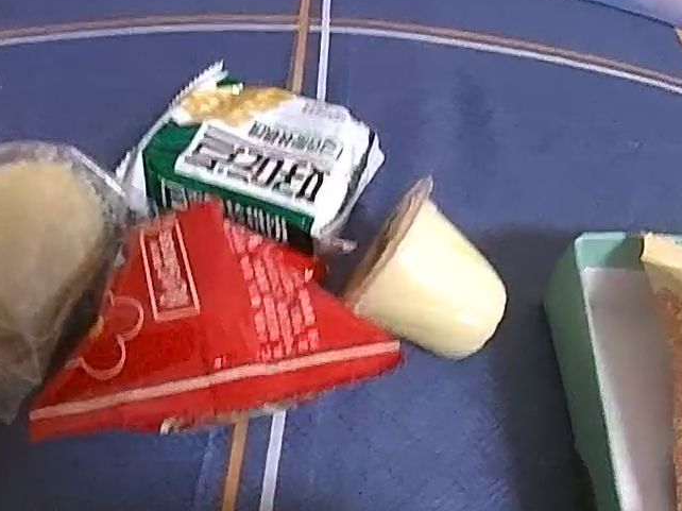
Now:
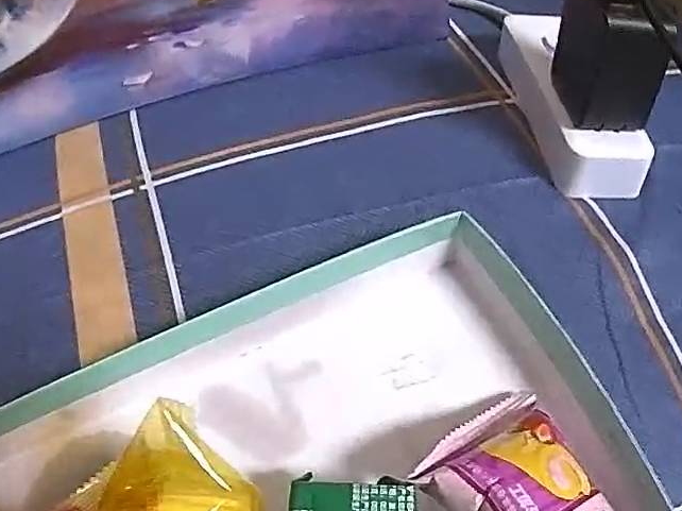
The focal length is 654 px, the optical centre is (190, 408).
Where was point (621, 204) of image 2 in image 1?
out of view
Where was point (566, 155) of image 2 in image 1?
out of view
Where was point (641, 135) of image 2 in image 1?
out of view
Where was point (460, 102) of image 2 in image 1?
out of view
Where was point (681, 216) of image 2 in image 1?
out of view
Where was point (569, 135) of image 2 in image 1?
out of view
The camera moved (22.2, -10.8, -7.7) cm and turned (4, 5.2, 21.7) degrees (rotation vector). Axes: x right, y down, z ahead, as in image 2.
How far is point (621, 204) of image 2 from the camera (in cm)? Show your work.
Same point in image 1: out of view, so can't triangulate
Estimated depth ~ 25.2 cm
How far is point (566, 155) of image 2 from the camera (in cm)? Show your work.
Same point in image 1: out of view, so can't triangulate
Estimated depth ~ 24.7 cm
